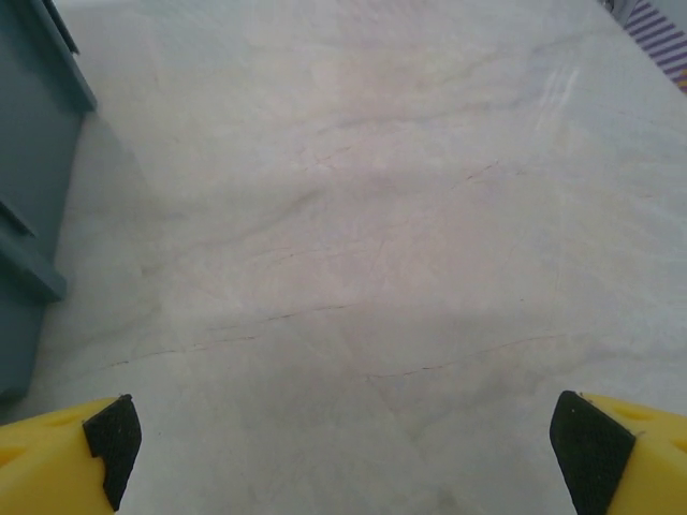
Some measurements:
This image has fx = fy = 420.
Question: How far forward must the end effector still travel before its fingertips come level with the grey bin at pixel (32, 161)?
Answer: 121 millimetres.

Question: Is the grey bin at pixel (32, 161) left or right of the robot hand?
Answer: Left.

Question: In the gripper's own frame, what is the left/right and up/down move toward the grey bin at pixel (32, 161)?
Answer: Left by 141 millimetres and up by 29 millimetres.

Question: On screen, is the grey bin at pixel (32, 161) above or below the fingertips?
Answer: Above.

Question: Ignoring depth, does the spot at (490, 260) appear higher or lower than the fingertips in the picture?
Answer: Higher.

